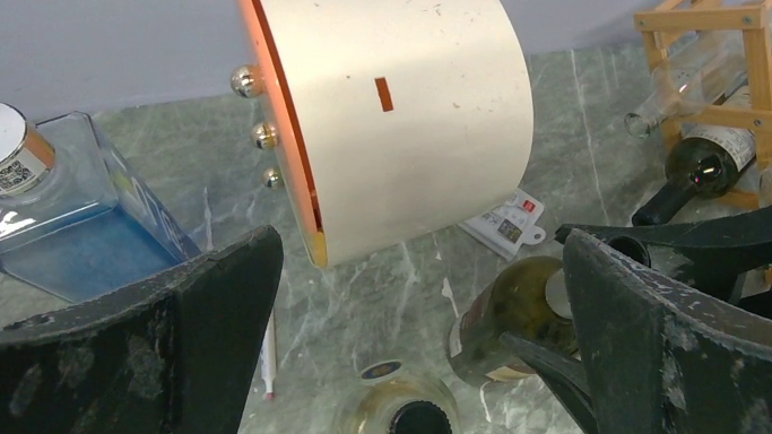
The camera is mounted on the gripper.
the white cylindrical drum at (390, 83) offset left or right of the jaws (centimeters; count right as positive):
-2.8
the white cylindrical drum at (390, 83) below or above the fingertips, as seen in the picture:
above
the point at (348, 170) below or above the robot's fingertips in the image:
above
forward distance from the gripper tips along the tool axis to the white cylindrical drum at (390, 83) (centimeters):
16.4
